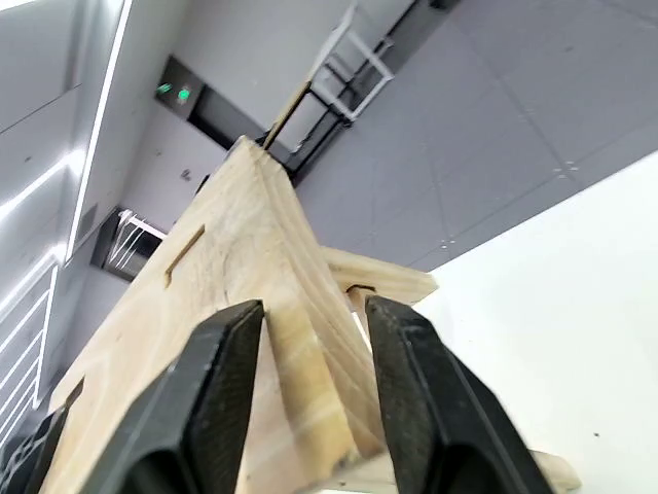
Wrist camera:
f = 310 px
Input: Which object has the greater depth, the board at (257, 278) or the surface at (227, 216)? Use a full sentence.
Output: For the board at (257, 278) versus the surface at (227, 216), the deeper object is the surface at (227, 216).
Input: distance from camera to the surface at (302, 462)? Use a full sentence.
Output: Measured from the camera, the surface at (302, 462) is 3.1 inches away.
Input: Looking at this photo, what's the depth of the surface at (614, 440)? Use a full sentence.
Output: The camera sees the surface at (614, 440) at a depth of 7.8 inches.
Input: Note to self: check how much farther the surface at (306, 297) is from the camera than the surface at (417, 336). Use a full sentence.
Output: Relative to the camera, the surface at (306, 297) is deeper than the surface at (417, 336) by 1.2 inches.
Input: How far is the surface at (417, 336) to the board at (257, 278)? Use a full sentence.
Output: The surface at (417, 336) and the board at (257, 278) are 2.7 inches apart.
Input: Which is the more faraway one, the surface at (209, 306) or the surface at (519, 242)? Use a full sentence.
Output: Of the pair the surface at (209, 306) and the surface at (519, 242), the one farther out is the surface at (519, 242).
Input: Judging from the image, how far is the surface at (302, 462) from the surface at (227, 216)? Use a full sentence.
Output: The distance of the surface at (302, 462) from the surface at (227, 216) is about 4.7 inches.
